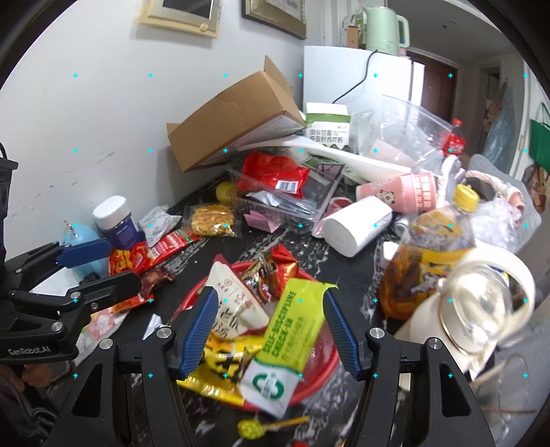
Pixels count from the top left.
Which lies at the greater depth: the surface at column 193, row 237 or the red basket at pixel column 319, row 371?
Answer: The surface at column 193, row 237
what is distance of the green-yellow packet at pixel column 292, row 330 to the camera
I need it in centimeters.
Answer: 16.7 centimeters
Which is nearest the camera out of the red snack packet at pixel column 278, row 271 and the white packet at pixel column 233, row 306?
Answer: The white packet
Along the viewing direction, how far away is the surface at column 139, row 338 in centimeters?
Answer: 23.3 centimeters
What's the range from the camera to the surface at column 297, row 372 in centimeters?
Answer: 14.0 centimeters
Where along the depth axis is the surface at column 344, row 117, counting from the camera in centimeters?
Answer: 49.4 centimeters
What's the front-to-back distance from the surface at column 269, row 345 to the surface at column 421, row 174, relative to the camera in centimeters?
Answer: 17.4 centimeters
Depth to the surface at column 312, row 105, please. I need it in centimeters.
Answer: 51.9 centimeters
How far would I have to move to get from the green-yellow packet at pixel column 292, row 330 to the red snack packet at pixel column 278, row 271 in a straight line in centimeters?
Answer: 7.6 centimeters
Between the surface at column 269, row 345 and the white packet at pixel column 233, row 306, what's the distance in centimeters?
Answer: 4.8 centimeters
